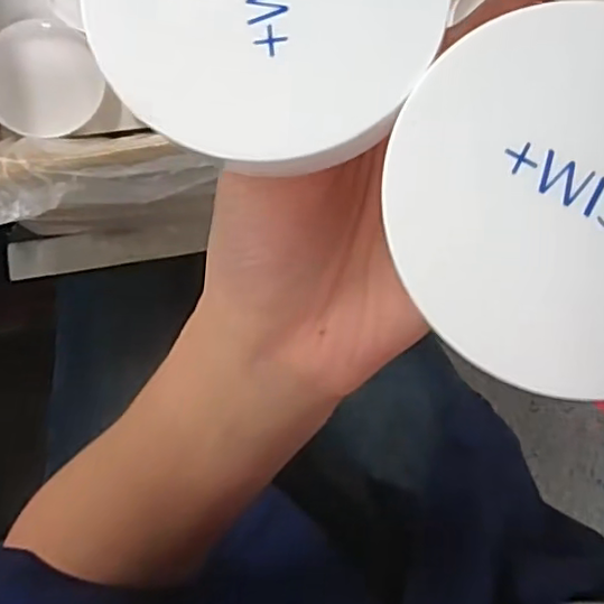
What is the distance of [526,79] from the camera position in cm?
12.4

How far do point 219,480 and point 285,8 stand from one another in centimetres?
15.8

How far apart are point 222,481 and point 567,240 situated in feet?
0.496

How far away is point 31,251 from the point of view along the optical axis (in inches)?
22.44

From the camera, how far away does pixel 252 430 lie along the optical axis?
21.8 centimetres

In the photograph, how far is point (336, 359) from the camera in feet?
0.613

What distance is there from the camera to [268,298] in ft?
0.580

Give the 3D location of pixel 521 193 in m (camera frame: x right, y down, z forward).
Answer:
(0.043, -0.021, 0.126)

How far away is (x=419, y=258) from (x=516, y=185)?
0.078ft

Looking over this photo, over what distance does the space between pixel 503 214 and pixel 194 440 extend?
136 millimetres

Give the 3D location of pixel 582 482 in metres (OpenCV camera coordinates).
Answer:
(0.464, 0.290, 1.122)

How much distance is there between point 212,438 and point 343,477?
32.1 cm

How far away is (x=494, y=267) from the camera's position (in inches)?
5.05

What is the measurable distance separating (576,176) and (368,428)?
0.441 m

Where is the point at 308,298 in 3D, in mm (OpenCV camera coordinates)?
(2, -2, 178)

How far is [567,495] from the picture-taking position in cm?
113.7

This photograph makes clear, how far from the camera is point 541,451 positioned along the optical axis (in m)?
1.150

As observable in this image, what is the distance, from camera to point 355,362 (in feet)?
0.612
